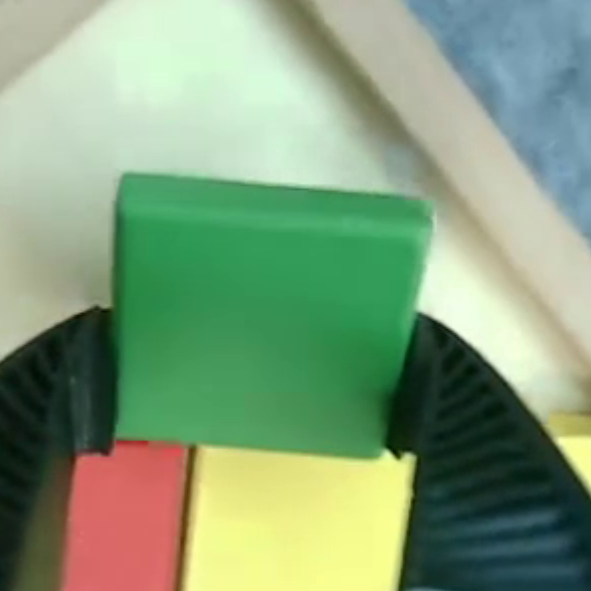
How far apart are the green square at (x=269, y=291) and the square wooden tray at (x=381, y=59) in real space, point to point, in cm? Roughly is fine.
approx 4 cm
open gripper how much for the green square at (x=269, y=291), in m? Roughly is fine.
Around 0.04 m, I'd say.
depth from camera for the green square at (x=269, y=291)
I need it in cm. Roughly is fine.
The green square at (x=269, y=291) sits about 11 cm away.
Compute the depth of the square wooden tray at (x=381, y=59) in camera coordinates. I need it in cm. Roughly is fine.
Around 12 cm.
